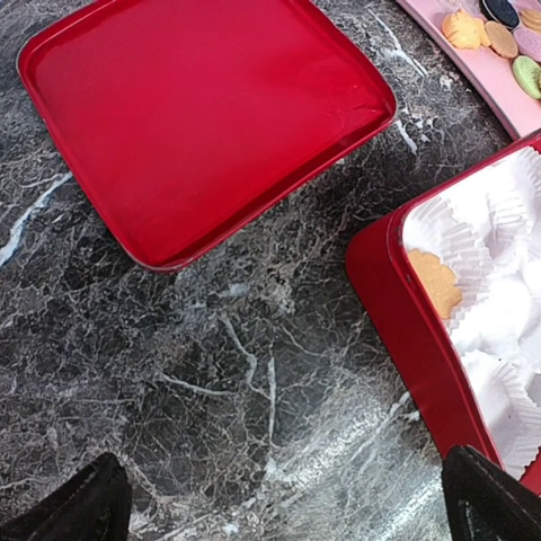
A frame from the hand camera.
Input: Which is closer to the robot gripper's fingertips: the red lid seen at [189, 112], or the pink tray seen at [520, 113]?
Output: red lid
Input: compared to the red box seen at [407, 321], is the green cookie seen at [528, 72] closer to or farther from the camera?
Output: farther
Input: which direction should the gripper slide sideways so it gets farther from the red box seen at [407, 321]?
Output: left
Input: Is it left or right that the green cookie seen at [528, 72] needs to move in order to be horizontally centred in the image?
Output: left
